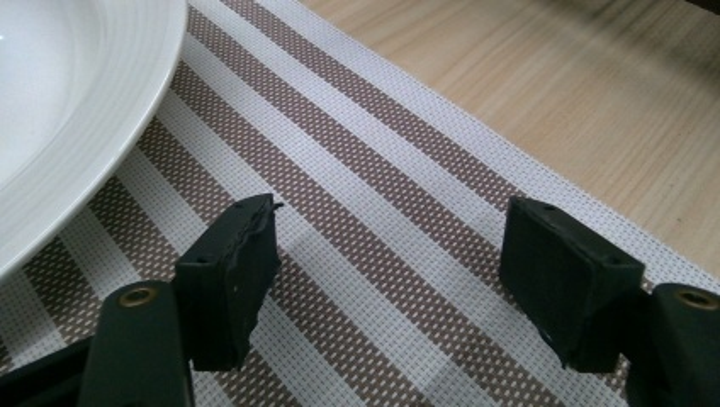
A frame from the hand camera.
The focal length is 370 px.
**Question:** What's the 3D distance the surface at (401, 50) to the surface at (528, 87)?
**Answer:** 2.1 in.

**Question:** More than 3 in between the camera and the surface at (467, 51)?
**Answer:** Yes.

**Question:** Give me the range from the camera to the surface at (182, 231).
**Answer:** 4.4 in.

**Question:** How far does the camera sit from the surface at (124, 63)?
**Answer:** 4.1 in.

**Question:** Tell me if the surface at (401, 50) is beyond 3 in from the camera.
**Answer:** Yes.

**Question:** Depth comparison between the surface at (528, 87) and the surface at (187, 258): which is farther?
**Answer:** The surface at (528, 87).

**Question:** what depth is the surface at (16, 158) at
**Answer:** 4.7 in.

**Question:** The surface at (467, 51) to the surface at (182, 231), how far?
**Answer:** 5.1 in.

